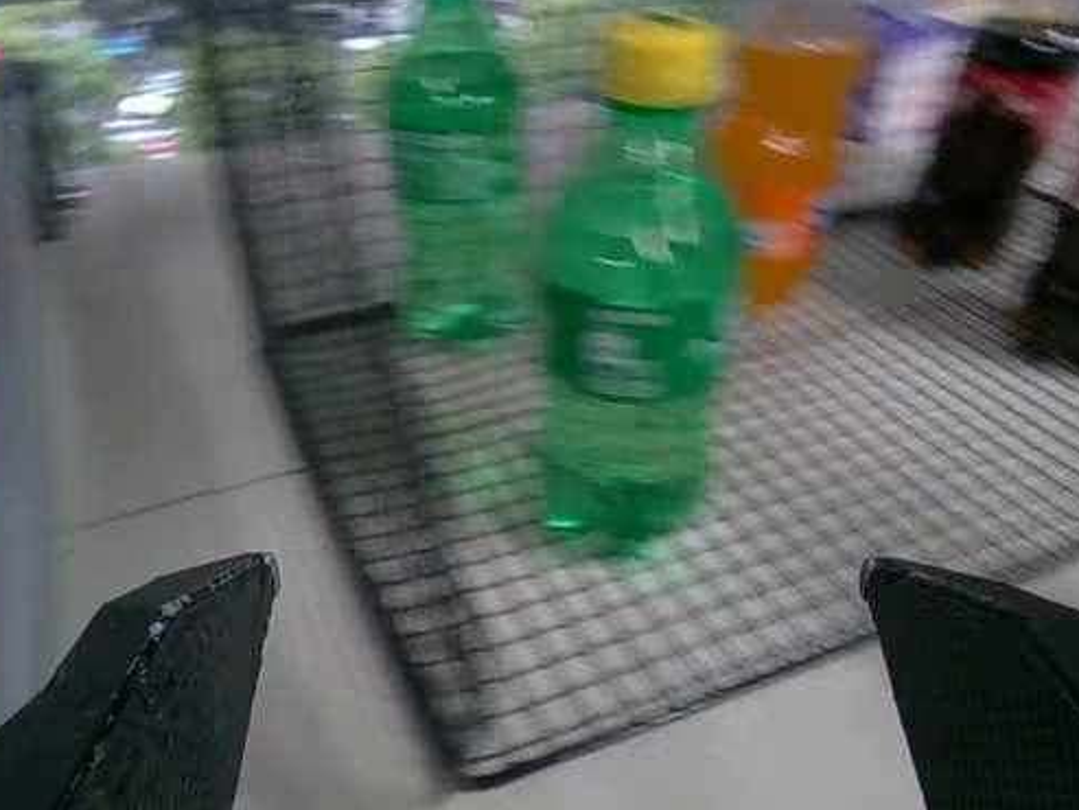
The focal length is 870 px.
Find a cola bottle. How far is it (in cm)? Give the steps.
Position in the image: (1023, 66)
Opposite edges: (944, 120), (1035, 158)
Span in the image = √((1035 − 944)² + (158 − 120)²) = 99 px
True span ≈ 4.5 cm
Distance = focal length × true span / span in the image = 870 × 4.5 / 99 = 39.5 cm
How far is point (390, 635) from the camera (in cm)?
26.9
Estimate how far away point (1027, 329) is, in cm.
37.9
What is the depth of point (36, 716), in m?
0.064
